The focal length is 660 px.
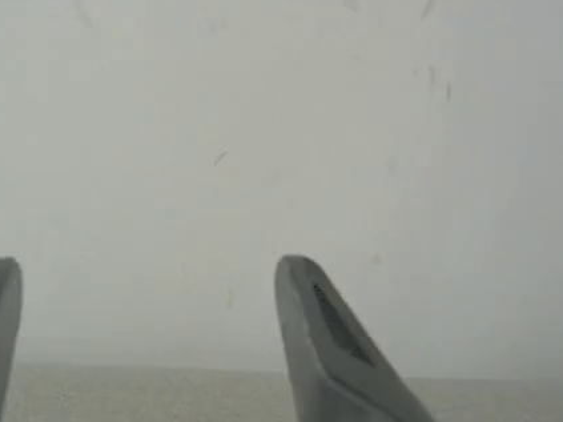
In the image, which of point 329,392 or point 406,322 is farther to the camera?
point 406,322

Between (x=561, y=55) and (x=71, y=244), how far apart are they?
434 millimetres

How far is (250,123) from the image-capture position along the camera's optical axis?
1.720 ft

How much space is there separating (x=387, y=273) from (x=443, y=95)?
165 mm

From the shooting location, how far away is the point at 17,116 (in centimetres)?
47.2

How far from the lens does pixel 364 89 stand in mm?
539

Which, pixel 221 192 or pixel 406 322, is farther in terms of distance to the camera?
pixel 406 322

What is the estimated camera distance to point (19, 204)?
1.635 ft

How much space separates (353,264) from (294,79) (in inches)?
7.08

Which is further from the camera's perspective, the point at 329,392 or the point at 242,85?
the point at 242,85

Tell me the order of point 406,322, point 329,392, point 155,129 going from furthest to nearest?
point 406,322, point 155,129, point 329,392

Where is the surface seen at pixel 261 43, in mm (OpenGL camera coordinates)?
(-16, 128, -500)

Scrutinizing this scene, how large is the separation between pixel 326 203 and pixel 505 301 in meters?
0.215

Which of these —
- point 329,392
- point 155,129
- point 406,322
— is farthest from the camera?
point 406,322

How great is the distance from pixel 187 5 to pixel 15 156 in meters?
0.176

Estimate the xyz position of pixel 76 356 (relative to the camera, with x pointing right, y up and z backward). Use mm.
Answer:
(-181, -130, -563)

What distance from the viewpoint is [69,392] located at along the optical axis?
1.287ft

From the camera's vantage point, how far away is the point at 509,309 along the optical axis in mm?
669

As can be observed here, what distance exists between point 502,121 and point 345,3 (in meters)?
0.178

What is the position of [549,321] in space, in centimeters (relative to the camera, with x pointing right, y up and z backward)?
(25.5, -10.7, -68.7)

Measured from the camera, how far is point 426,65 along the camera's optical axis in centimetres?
54.5

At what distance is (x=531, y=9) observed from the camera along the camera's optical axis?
21.69 inches

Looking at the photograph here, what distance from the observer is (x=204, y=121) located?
0.514 m
